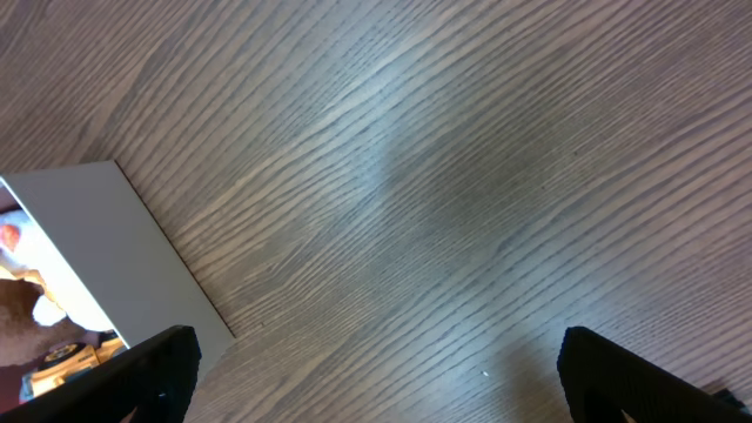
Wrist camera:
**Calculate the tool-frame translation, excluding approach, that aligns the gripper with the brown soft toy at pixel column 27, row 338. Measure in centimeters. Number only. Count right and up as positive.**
[-27.3, -14.5]

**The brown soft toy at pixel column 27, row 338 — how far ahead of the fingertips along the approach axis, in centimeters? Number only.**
15.5

